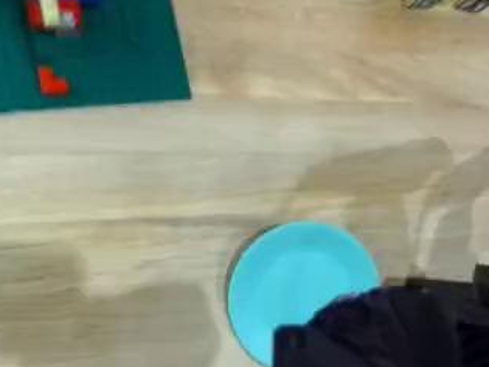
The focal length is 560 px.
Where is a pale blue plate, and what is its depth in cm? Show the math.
Position in the image: (303, 265)
Edges: (231, 327), (350, 236)
Size in the image = √((350 - 231)² + (327 - 236)²) = 150 px
Real size ≈ 12.1 cm
Depth = focal length · real size / size in the image = 560 · 12.1 / 150 = 45.2 cm
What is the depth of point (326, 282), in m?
0.449
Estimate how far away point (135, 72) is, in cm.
40.5
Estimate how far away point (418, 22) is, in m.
0.520
